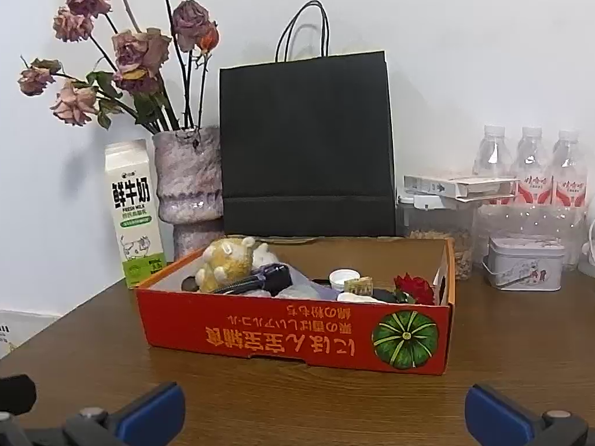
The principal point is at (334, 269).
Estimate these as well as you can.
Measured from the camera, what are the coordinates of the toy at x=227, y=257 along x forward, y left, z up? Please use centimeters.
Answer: (49.3, 11.6, 3.2)
